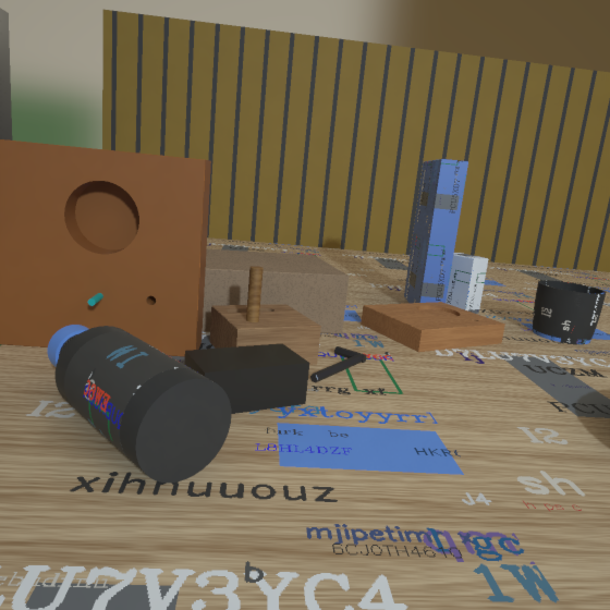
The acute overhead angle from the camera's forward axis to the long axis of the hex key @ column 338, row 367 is 34 deg.
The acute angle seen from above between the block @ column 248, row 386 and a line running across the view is 29 deg.
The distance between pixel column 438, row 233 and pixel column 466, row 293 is 9.0 cm.
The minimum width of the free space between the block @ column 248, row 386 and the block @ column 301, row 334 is 2.7 cm.
